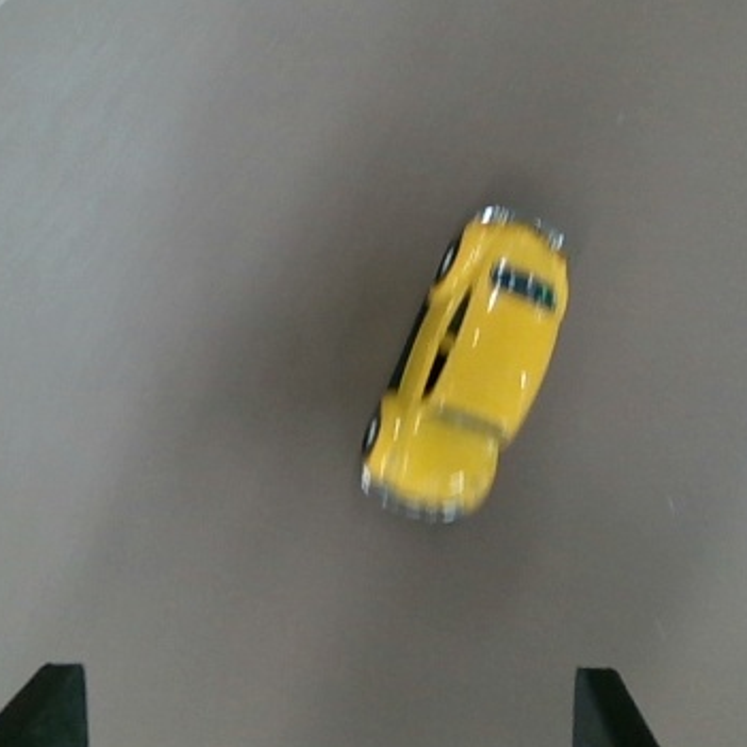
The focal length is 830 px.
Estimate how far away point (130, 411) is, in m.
0.286
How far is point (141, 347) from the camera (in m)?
0.283
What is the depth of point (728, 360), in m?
0.334
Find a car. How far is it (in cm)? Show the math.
Location: (465, 362)
Edges: (406, 338), (535, 395)
Size in the image = √((535 − 406)² + (395 − 338)²) = 141 px
True size ≈ 4.9 cm
Distance from the camera = focal length × true size / size in the image = 830 × 4.9 / 141 = 28.8 cm
